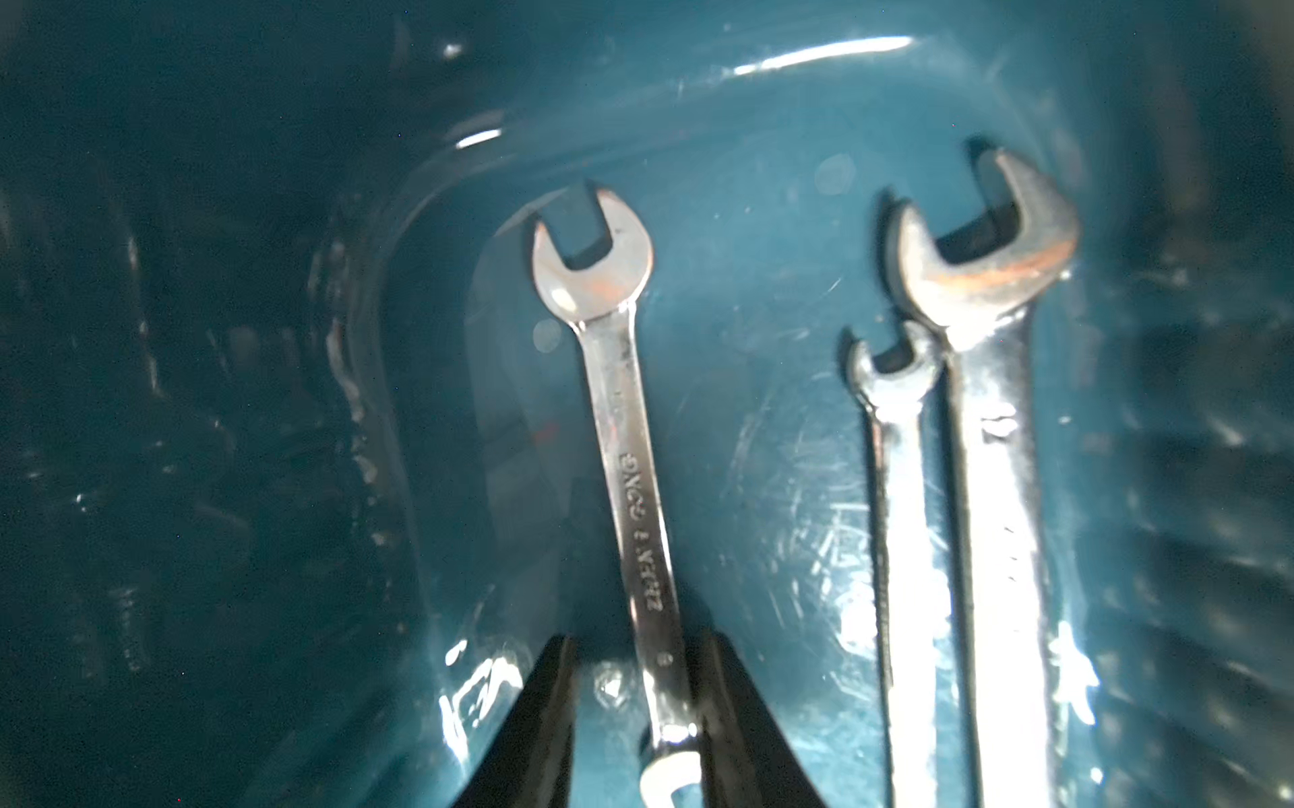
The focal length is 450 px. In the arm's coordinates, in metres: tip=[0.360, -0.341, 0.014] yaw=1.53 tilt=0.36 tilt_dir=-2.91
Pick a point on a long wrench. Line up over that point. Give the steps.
Long wrench: at (891, 394)
Where the gripper would land: (641, 652)
Offset right in the picture ≈ 0.046 m
Offset up in the picture ≈ 0.052 m
Picture right, in the arm's axes = (cos(yaw), sin(yaw)) = (cos(1.53), sin(1.53)) = (0.041, 0.999)
Picture up, in the arm's axes = (-sin(yaw), cos(yaw)) = (-0.999, 0.041)
Move = offset right × picture right + offset up × picture up = 0.046 × (0.041, 0.999) + 0.052 × (-0.999, 0.041) = (-0.050, 0.048) m
Target = tip + move = (0.360, -0.341) + (-0.050, 0.048) = (0.310, -0.293) m
Length of the move = √((-0.050)² + 0.048²) = 0.069 m
Lined up to begin with (within 0.02 m)? 0.069 ≥ 0.02, so no
